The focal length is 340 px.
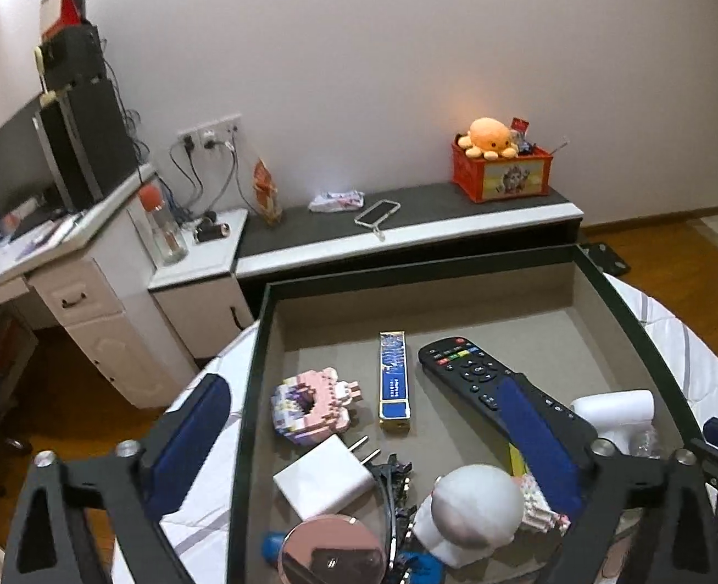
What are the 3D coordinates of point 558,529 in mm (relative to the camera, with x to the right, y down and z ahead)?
(121, 146, 141)

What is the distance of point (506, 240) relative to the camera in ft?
3.244

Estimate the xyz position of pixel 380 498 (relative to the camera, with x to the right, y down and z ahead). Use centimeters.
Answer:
(1.3, 12.7, 18.1)

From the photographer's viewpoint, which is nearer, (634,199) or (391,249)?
(391,249)

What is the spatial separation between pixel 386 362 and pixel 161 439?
0.626ft

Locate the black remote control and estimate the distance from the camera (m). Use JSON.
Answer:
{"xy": [485, 380], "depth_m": 0.205}

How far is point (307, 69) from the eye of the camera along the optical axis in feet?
2.980

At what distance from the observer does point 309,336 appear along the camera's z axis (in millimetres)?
287

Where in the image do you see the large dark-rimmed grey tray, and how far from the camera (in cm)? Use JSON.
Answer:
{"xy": [639, 336], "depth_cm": 18.1}

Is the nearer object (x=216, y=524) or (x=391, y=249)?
(x=216, y=524)

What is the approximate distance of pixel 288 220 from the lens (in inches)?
44.58

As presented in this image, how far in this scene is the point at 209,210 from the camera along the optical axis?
1.155m

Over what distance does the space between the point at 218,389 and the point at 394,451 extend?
0.486 feet

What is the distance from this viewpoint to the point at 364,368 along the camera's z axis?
26.3 centimetres

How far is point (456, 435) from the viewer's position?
20.9 cm

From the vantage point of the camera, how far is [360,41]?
34.18 inches

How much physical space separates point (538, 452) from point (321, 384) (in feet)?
0.541

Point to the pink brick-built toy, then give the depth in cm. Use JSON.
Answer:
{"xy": [312, 407], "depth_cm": 22.1}

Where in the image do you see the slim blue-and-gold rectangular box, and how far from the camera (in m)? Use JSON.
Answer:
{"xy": [396, 383], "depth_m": 0.233}

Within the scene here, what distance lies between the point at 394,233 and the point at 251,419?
33.46 inches

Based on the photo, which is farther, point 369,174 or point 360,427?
point 369,174
